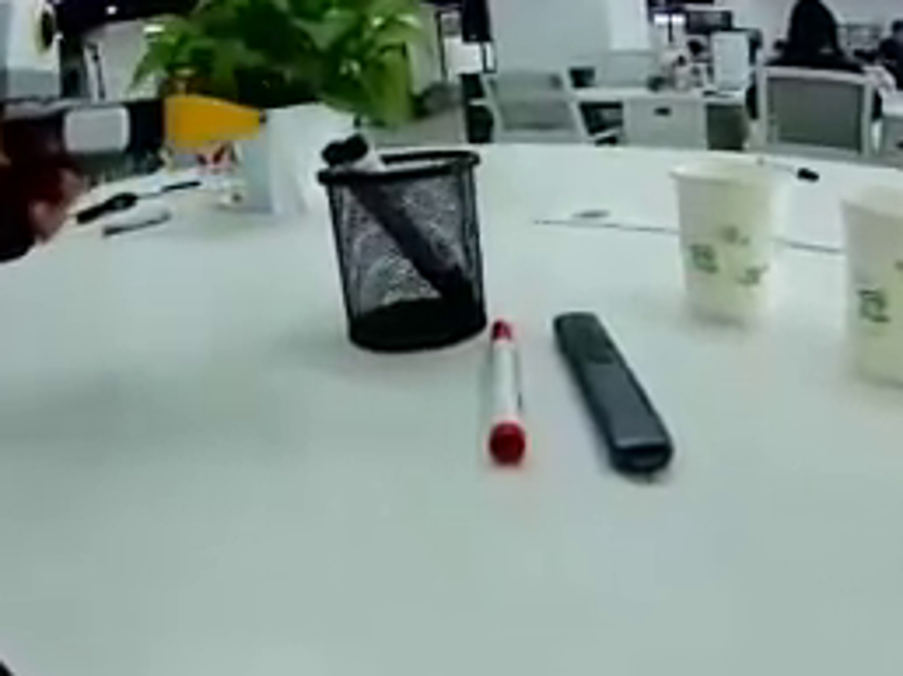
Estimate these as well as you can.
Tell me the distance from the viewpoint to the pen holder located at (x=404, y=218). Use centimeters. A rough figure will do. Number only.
36
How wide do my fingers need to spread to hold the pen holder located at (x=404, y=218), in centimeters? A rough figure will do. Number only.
7
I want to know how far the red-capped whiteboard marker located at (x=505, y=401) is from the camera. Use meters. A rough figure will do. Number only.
0.30
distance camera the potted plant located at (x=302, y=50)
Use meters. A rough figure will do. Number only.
0.75
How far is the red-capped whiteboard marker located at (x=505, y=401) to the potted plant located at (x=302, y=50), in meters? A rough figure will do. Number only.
0.63
